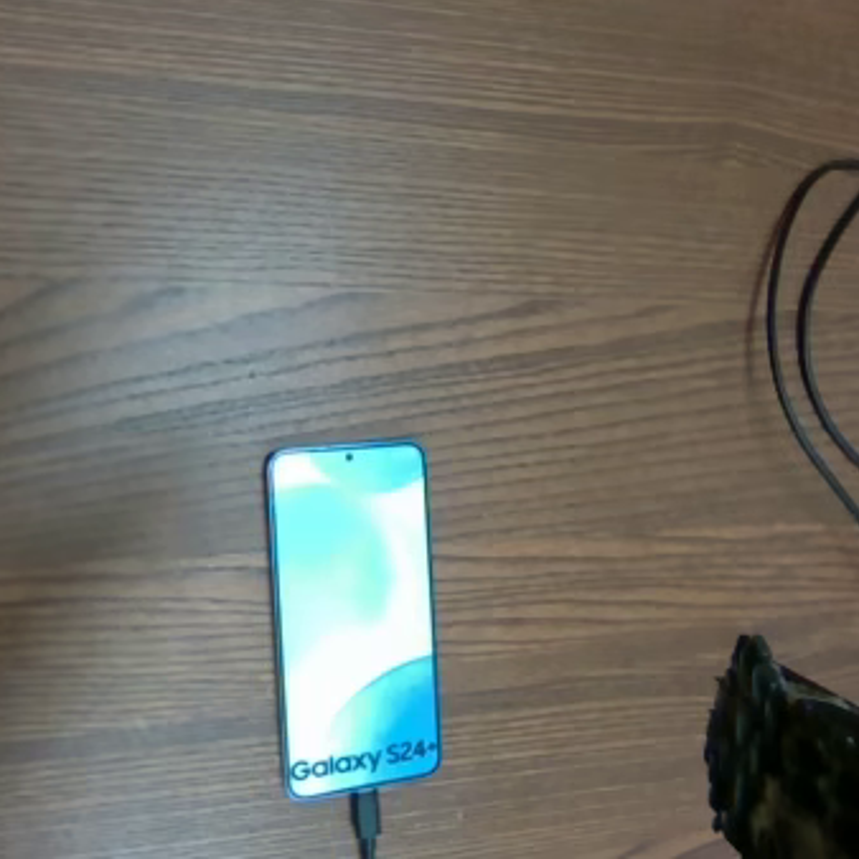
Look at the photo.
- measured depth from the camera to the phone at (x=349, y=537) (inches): 14.8
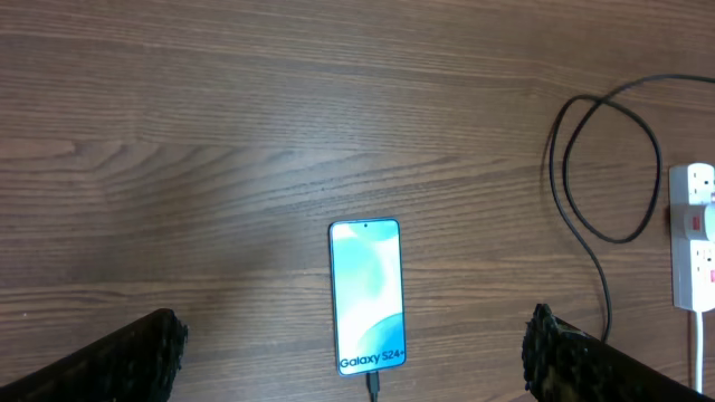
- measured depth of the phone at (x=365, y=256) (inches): 14.8
